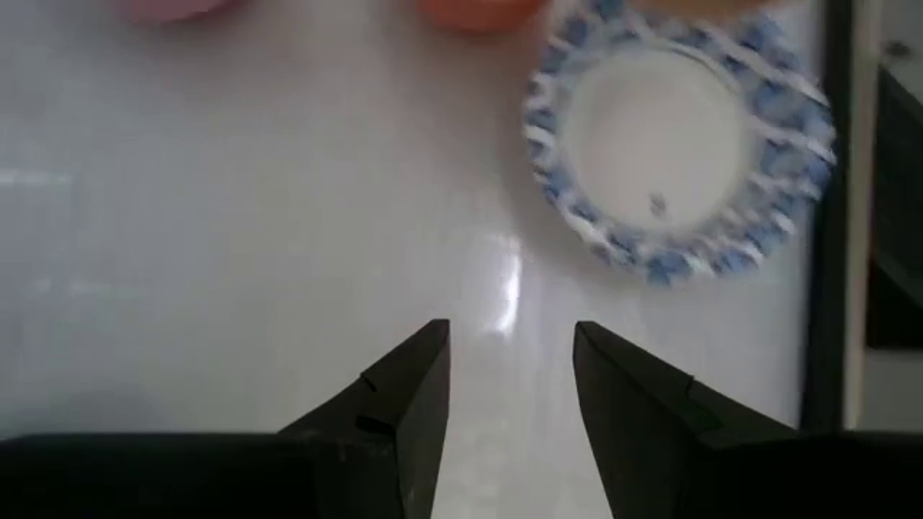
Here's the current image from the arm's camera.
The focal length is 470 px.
Q1. How much distance separates the camera from the patterned bowl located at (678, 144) (centimeters)?
A1. 33.2

Q2. Operator question: how far should I jog the arm left/right and up/down to center on the patterned bowl (centimeters)? Count left and up as positive.
A2. [-14.2, 1.7]

